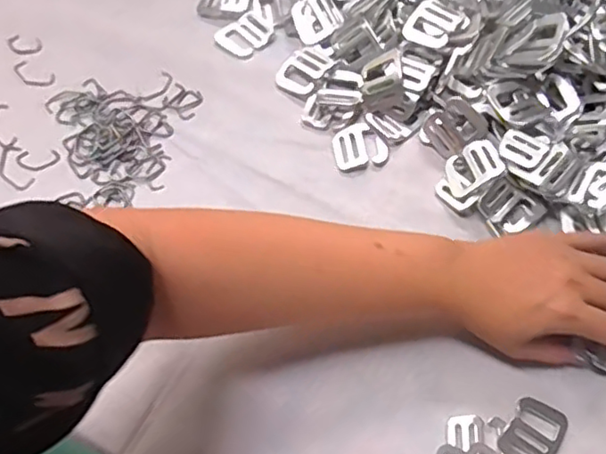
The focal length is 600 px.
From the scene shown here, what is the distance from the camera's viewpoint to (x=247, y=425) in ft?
1.353

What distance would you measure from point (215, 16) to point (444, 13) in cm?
21.3

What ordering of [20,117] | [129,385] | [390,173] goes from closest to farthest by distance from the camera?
[129,385]
[390,173]
[20,117]

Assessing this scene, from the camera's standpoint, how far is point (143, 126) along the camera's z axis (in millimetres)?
537

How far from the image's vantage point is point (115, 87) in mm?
560

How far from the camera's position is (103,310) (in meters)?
0.287

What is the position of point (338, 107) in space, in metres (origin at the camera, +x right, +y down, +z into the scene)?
(0.032, -0.102, 0.523)

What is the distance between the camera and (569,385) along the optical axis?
1.296ft

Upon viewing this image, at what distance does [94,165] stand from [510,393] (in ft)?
1.236

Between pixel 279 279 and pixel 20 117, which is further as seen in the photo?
pixel 20 117

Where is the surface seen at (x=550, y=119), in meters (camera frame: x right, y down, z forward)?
(0.198, -0.086, 0.462)

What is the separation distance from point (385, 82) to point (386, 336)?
0.224 metres

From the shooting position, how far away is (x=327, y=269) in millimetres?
370

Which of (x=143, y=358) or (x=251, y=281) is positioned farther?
(x=143, y=358)

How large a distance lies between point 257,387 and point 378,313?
0.344 ft

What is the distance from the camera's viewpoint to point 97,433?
0.426 meters

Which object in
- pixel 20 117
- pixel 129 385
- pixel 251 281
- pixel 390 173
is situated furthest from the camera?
pixel 20 117

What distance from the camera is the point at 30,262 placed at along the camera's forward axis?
263 mm

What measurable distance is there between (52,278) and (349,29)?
0.368m

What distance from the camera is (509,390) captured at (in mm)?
397

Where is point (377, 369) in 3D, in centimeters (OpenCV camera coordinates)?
(5.3, 10.2, 41.7)

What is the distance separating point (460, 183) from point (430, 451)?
209 millimetres
